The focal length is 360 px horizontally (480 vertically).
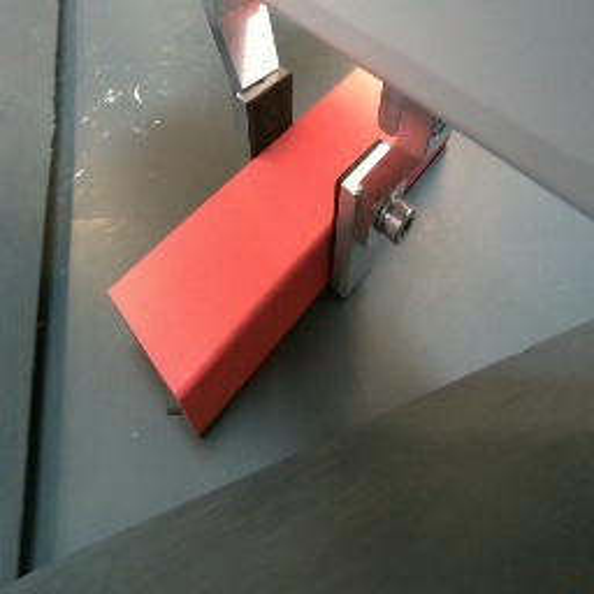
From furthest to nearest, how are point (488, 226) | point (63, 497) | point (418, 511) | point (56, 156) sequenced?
point (56, 156) → point (488, 226) → point (63, 497) → point (418, 511)

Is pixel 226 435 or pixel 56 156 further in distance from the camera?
pixel 56 156

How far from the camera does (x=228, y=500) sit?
3.70 inches

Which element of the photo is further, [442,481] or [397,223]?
[397,223]

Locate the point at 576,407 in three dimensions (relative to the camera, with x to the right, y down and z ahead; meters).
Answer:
(0.066, 0.019, 0.083)

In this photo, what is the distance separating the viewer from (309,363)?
0.13 meters

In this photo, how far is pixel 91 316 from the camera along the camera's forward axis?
5.49 inches

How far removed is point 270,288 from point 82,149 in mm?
129

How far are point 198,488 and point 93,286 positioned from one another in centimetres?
7.8

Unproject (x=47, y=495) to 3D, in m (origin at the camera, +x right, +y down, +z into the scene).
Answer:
(-0.075, 0.046, 0.111)

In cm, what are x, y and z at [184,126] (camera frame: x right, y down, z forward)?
(-5.5, -6.7, 18.8)

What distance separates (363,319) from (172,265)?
0.07 metres

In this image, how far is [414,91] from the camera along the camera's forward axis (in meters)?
0.07

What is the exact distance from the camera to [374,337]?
130 mm

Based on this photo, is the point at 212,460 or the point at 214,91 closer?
the point at 212,460

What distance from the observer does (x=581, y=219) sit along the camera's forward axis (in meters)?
0.15

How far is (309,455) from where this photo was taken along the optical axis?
101mm

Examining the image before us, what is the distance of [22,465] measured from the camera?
0.11 m

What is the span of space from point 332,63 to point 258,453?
0.17 metres

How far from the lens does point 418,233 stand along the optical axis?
15.0 centimetres

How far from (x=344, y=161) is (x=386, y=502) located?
0.10 metres

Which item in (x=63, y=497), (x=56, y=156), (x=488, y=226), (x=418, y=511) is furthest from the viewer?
(x=56, y=156)

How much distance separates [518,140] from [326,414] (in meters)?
0.08
